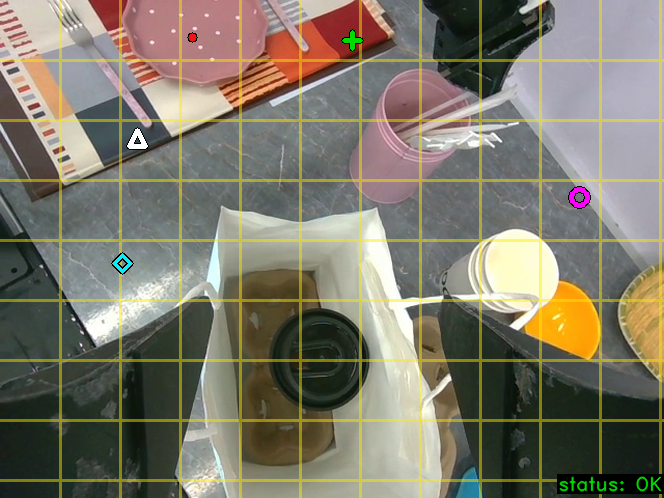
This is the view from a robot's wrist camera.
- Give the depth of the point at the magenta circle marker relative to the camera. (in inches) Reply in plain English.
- Seen from the camera, the point at the magenta circle marker lies at a depth of 25.4 in.
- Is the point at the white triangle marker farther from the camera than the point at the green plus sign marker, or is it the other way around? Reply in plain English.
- Between the point at the white triangle marker and the point at the green plus sign marker, the one lying at greater depth is the point at the green plus sign marker.
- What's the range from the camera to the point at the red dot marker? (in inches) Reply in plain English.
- The depth of the point at the red dot marker is 22.7 in.
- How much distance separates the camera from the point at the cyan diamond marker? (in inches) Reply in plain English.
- The point at the cyan diamond marker has a depth from the camera of 19.6 in.
